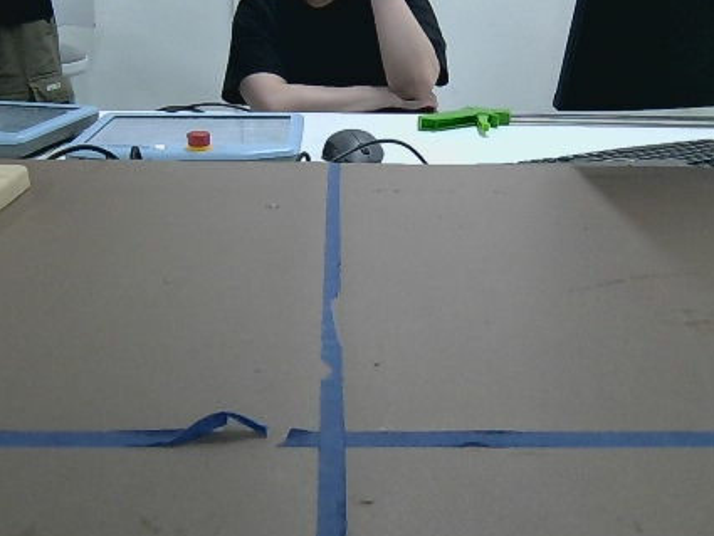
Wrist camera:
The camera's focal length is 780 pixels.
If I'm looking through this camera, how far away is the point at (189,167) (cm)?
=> The point at (189,167) appears at a camera distance of 65.0 cm.
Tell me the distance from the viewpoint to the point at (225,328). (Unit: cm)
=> Looking through the camera, the point at (225,328) is about 38.8 cm away.
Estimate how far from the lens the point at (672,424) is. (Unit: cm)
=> The point at (672,424) is at a depth of 32.1 cm.
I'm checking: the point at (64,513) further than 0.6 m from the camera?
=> no
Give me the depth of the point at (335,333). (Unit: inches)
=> From where the picture was taken, the point at (335,333) is about 15.2 in away.
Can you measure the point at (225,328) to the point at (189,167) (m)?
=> From the point at (225,328) to the point at (189,167) it is 0.296 m.
